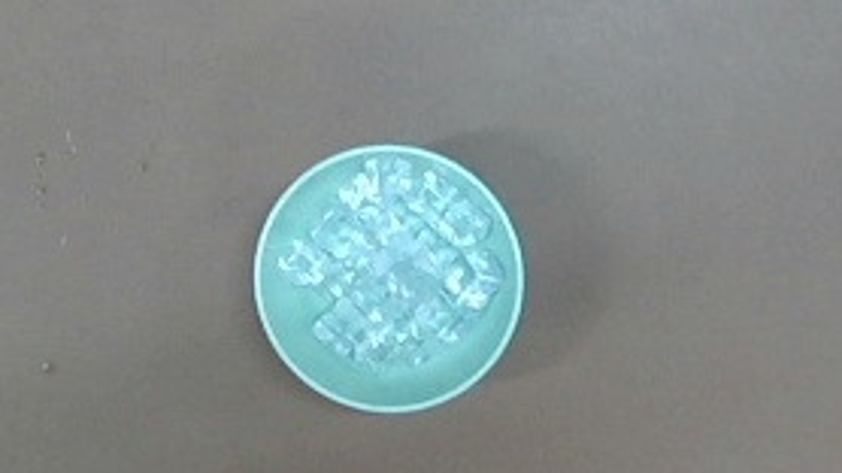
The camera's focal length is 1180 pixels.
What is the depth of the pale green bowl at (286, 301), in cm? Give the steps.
True size ≈ 13.6 cm
Edges: (255, 280), (525, 280)
Size in the image = 525 − 255 = 270 px
Depth = focal length × true size / size in the image = 1180 × 13.6 / 270 = 59.4 cm
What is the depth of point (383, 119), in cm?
62.5
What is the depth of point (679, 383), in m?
0.639
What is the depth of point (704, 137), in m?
0.624
